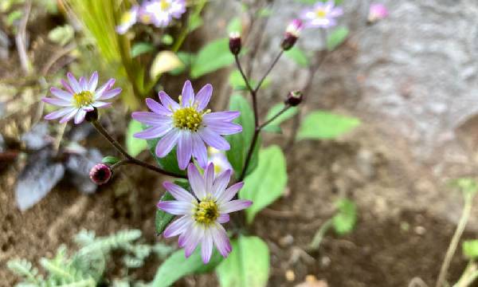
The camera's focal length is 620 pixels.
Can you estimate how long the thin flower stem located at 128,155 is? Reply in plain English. Around 0.025 m long.
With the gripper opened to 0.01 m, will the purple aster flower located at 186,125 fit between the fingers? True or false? false
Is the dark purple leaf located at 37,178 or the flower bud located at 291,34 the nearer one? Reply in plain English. That's the flower bud.
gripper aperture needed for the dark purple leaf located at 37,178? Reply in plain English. The dark purple leaf located at 37,178: about 0.011 m.
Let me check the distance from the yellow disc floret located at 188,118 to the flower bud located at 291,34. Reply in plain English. Straight line: 0.040 m.
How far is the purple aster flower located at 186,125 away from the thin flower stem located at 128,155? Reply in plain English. I'd say 0.015 m.
